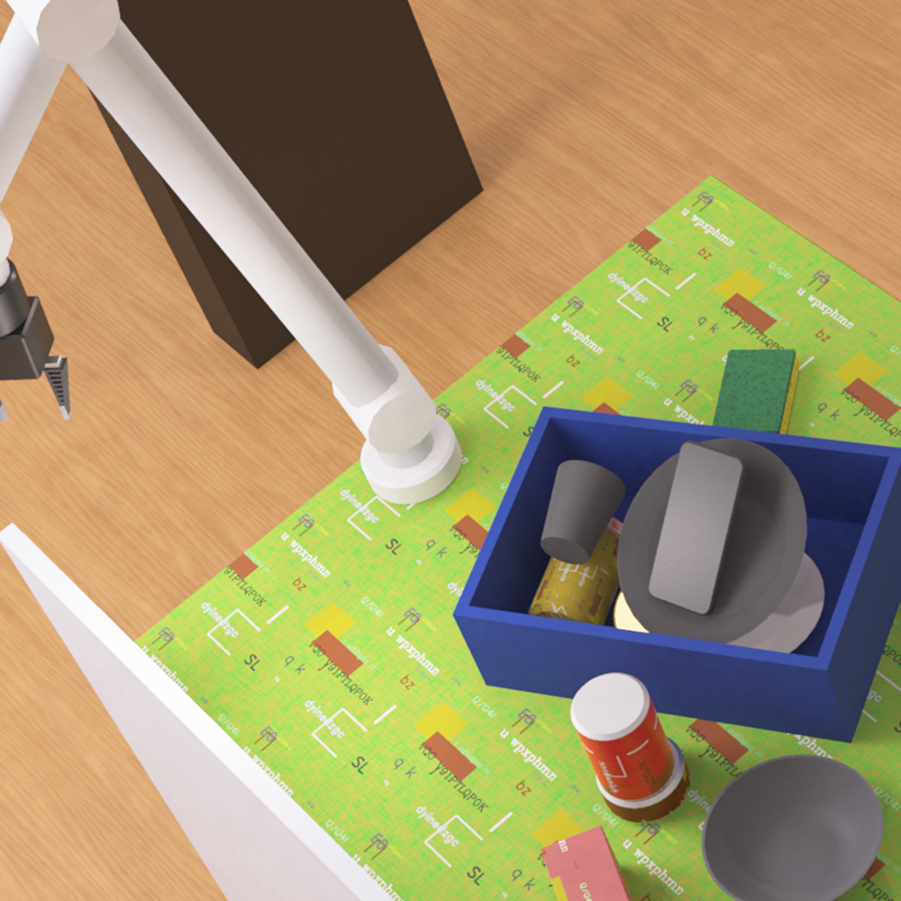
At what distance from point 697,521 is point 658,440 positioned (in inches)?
6.01

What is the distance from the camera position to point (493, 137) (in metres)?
4.577

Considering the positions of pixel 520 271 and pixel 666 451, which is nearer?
pixel 666 451

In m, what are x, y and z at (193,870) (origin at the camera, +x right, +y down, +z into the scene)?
(-0.311, 0.508, 3.915)

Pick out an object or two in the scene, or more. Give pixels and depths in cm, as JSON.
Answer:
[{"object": "sponge", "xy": [757, 390], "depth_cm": 330.2}, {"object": "bowl", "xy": [792, 831], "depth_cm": 298.3}]

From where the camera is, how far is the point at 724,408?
329.9cm

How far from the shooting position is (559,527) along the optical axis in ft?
10.257

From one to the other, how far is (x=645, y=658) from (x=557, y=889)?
245 millimetres

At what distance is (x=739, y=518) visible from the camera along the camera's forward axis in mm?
3086

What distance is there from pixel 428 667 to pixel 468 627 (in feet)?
0.423

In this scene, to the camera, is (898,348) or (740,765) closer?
(740,765)

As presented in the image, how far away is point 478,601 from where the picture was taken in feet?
10.264

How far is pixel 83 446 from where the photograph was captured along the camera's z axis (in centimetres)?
442.1

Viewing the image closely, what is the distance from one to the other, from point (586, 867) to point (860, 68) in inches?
71.51

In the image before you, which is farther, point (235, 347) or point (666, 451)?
point (235, 347)

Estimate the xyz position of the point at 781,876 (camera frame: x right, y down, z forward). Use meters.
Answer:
(0.302, 0.388, 2.956)

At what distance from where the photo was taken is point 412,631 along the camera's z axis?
3265 mm

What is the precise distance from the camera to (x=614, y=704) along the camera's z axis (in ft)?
9.693
